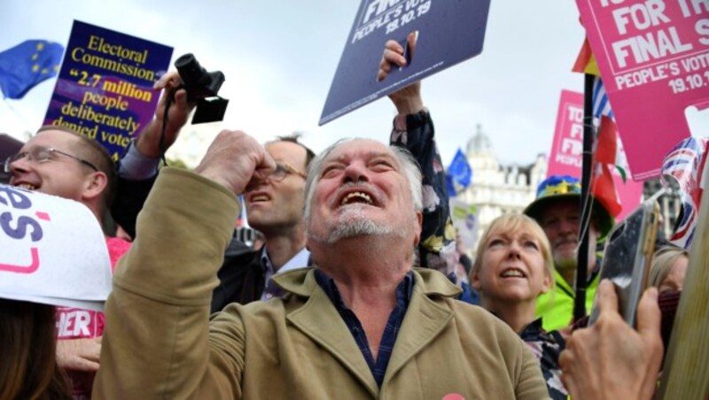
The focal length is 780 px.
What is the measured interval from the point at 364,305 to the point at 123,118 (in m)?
2.93

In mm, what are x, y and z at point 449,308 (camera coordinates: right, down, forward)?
(282, 321, 2309)

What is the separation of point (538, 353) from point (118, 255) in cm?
169

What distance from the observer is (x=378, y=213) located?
254cm

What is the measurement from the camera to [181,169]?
1761mm

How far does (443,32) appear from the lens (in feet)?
9.85

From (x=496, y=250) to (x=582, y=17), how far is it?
120 cm

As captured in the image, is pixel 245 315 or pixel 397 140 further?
pixel 397 140

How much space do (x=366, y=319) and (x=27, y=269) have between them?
37.9 inches

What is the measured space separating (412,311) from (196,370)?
0.71m

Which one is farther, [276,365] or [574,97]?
[574,97]

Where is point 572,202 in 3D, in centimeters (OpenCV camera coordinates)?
(141, 1, 502)

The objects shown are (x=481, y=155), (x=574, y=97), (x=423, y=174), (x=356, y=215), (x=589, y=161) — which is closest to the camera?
(x=356, y=215)

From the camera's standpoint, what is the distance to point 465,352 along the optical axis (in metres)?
2.19

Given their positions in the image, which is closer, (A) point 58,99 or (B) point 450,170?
(A) point 58,99

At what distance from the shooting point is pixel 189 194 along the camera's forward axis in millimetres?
1756

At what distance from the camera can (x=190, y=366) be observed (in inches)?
68.0

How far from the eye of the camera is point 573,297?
4512mm

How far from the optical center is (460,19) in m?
2.92

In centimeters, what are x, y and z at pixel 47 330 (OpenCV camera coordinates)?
(-78, 33, 198)

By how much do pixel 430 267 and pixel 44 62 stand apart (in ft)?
13.0

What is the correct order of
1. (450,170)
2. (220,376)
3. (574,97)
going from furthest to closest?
(450,170), (574,97), (220,376)

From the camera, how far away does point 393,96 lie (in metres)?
3.32
